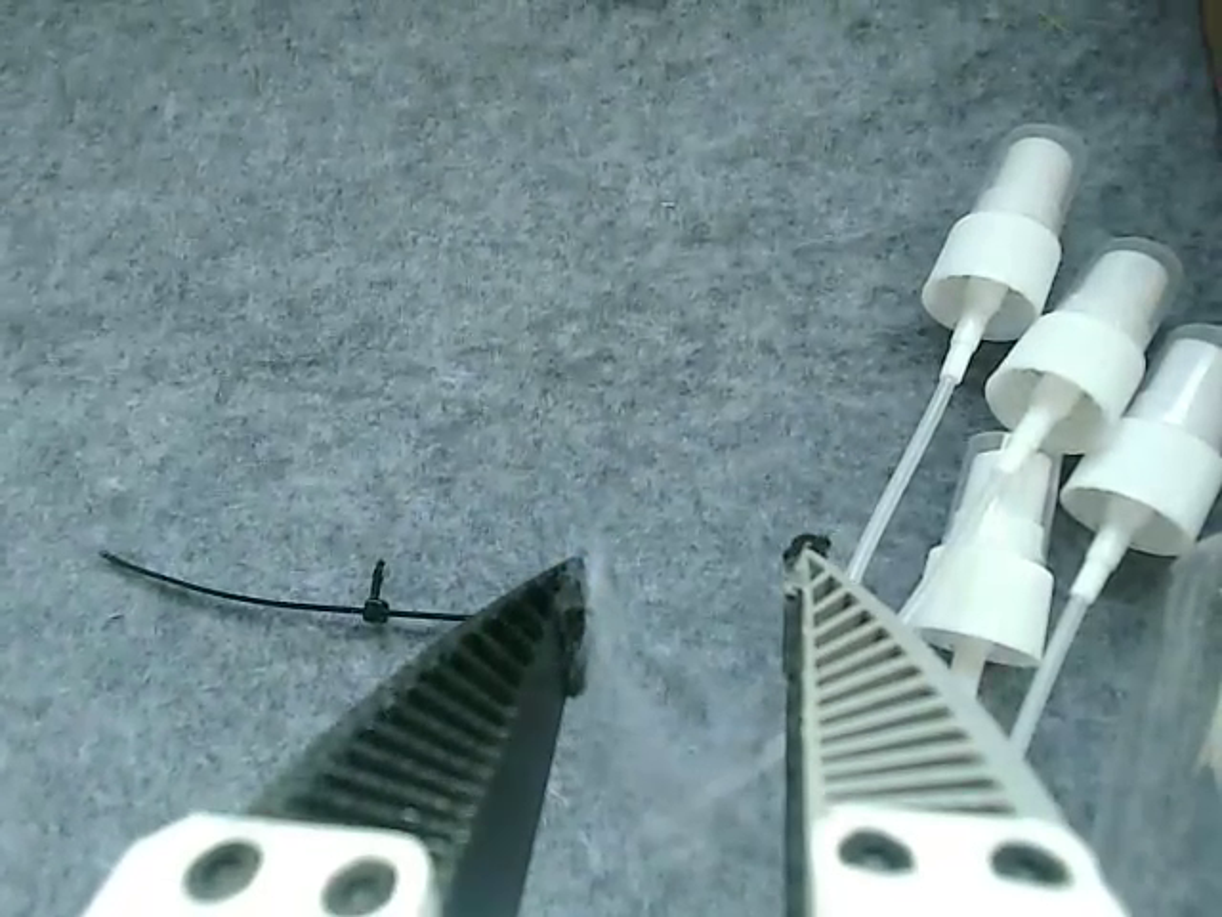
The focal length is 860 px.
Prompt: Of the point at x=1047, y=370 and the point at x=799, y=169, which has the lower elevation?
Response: It's the point at x=799, y=169.

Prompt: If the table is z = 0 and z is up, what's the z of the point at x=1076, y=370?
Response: Its height is 2.2 centimeters.

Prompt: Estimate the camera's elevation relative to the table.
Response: The camera is at 18.5 centimeters.

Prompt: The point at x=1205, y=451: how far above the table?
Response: It's 1.7 centimeters up.

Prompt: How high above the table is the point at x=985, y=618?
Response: Its height is 1.9 centimeters.

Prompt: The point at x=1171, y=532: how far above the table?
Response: It's 1.5 centimeters up.

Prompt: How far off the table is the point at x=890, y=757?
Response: Its height is 8.7 centimeters.

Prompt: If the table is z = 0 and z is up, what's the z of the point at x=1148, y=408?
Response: Its height is 1.5 centimeters.

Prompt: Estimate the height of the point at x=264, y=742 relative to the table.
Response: It's 0.0 centimeters up.

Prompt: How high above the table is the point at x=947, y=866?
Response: Its height is 10.2 centimeters.

